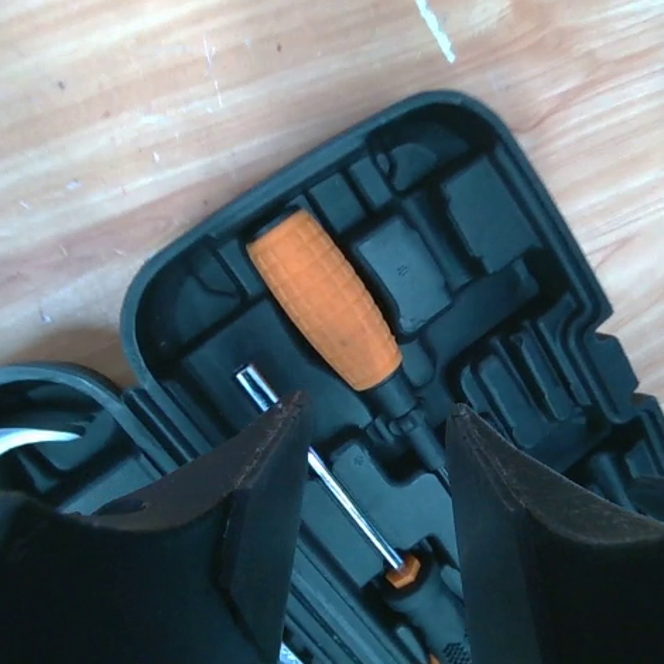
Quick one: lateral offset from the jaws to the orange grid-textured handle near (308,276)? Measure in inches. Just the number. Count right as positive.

-1

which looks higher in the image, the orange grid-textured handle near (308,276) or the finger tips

the orange grid-textured handle near (308,276)

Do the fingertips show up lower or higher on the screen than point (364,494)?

higher

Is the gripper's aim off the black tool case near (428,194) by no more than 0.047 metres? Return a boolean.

true

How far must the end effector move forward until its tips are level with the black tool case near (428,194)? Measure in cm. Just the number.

9

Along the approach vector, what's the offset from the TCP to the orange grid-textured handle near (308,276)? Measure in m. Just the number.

0.05

